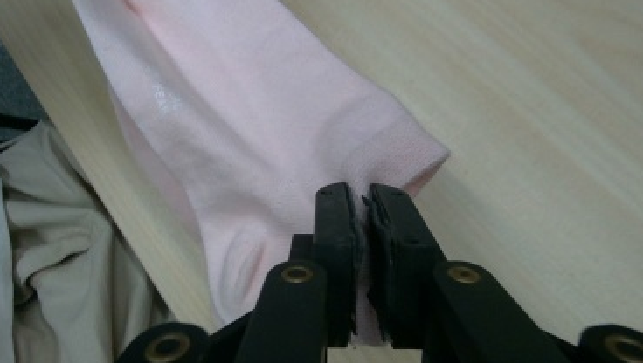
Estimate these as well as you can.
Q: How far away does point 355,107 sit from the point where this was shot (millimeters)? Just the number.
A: 114
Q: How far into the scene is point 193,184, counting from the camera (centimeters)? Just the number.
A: 11.4
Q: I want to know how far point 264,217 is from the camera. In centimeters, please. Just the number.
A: 10.7
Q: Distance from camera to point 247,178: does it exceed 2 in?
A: yes
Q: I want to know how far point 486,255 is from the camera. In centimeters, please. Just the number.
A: 16.8
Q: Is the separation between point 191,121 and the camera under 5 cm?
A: no
